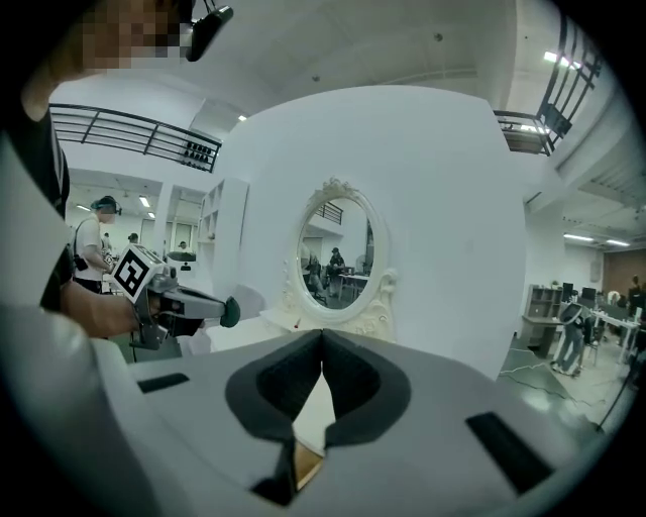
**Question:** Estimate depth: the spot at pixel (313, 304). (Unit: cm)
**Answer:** 80.4 cm

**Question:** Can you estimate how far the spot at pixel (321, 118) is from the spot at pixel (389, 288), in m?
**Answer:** 1.213 m

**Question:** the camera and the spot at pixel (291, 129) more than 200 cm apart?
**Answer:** No

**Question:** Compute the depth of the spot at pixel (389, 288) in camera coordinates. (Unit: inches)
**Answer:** 22.6 in

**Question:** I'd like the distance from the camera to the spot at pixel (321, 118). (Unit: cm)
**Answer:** 89.2 cm

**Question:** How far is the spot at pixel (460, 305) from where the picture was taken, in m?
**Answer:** 0.433 m

